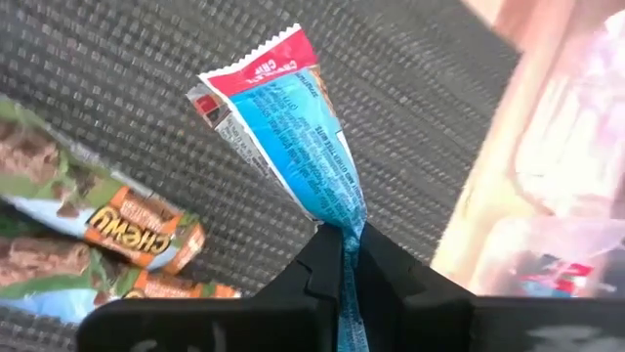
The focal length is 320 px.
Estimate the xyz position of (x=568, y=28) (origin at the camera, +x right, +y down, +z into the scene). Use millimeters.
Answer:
(216, -127, 268)

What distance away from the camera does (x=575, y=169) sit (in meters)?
0.28

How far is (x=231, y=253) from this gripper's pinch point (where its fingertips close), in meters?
0.09

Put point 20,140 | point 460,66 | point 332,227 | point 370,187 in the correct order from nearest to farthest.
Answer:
1. point 332,227
2. point 20,140
3. point 370,187
4. point 460,66

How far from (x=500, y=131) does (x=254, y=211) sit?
0.20 m

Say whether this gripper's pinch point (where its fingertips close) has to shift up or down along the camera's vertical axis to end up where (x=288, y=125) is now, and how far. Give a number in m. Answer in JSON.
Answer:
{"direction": "up", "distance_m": 0.033}

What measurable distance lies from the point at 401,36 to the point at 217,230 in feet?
0.55

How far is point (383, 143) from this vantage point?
20.8cm

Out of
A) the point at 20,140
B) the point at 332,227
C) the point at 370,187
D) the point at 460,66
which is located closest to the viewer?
the point at 332,227

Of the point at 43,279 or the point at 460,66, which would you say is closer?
the point at 43,279

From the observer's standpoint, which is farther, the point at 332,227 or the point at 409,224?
the point at 409,224

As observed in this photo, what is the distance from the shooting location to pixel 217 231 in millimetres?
174

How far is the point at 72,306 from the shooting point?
138 millimetres

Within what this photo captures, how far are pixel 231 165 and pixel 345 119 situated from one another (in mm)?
74

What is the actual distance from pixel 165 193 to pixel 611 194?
14.83 inches

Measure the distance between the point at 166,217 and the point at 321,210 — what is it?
3.48 inches

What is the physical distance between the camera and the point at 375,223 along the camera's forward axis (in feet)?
0.69

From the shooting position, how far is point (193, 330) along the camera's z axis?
0.04m

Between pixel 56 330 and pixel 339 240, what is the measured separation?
0.15m

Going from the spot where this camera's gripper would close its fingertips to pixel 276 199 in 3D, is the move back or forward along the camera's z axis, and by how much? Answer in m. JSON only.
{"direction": "forward", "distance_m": 0.075}

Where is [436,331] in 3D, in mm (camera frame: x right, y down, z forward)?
(18, 22, 46)

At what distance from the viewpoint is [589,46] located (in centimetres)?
27.7

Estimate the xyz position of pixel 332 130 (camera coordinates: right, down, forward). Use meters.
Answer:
(0.005, -0.014, 0.095)

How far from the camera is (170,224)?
0.15 meters

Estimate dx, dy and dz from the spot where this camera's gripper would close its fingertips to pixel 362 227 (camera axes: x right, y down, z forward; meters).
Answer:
(0.004, -0.003, -0.011)

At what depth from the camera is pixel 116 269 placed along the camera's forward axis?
14.2 cm

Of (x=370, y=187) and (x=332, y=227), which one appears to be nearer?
(x=332, y=227)
